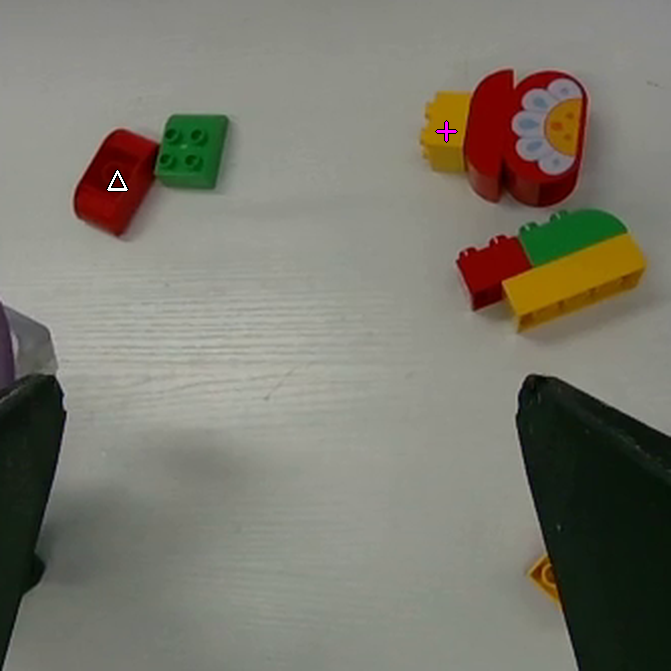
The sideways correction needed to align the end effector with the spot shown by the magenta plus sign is 81 mm to the right.
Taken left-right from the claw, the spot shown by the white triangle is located 100 mm to the left.
